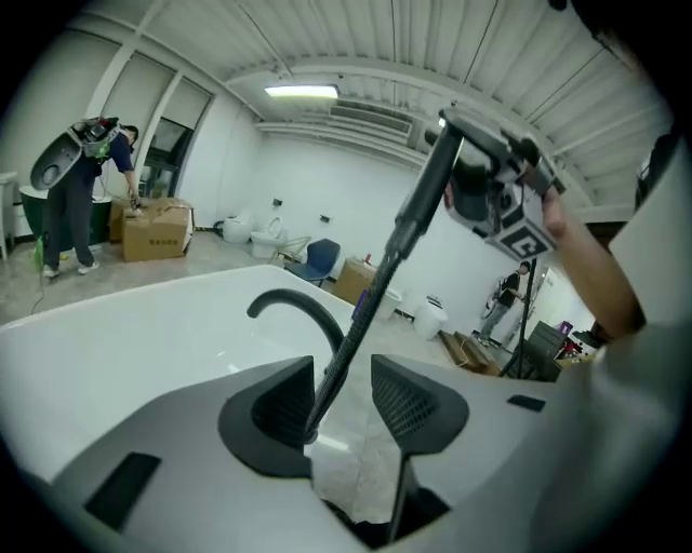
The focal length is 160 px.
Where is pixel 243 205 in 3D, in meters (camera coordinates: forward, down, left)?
(3.311, -1.681, 2.266)

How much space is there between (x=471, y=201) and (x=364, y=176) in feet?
9.918

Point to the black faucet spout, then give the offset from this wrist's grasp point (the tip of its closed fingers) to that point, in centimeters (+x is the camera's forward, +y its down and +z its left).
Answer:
(293, 297), offset (11.9, -2.4, 7.6)

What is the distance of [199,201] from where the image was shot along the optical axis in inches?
93.59

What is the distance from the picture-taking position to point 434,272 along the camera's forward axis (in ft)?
8.675

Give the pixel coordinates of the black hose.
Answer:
(373, 291)

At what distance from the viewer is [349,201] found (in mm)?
2776

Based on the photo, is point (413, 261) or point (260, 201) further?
point (260, 201)

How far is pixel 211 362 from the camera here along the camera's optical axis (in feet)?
2.186

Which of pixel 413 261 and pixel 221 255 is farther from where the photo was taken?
pixel 413 261

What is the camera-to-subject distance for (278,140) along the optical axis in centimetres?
282.6

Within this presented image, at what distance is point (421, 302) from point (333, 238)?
6.616 ft

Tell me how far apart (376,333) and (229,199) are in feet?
12.798

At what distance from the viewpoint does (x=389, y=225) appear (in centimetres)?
269.6

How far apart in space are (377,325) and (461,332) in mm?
1933

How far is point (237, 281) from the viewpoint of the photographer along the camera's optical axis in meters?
0.843

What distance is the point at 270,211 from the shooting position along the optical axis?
3184 mm

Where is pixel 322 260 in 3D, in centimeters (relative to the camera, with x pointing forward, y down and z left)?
(185.9, -19.0, 20.8)

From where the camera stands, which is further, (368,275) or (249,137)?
(249,137)
